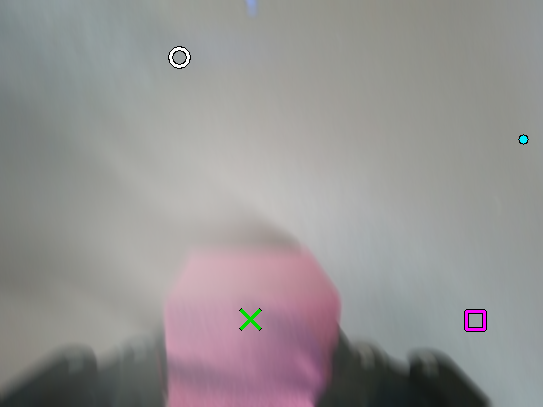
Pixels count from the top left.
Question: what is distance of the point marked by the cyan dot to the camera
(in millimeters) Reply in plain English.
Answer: It's 187 mm away.

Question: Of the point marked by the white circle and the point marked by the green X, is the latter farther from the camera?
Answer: no

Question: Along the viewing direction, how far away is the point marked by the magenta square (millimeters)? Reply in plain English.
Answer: Roughly 202 mm.

